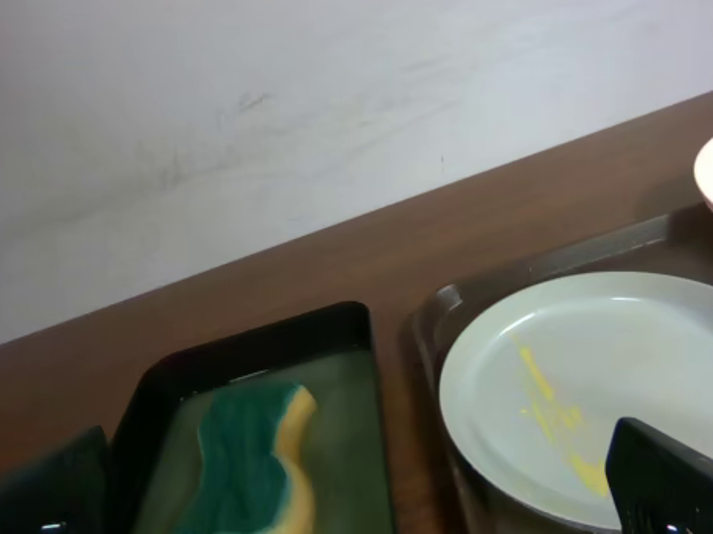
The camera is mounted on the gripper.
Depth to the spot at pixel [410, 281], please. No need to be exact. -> 46 centimeters
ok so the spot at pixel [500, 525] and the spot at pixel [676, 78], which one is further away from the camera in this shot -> The spot at pixel [676, 78]
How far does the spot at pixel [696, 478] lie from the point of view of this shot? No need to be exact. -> 7 centimeters
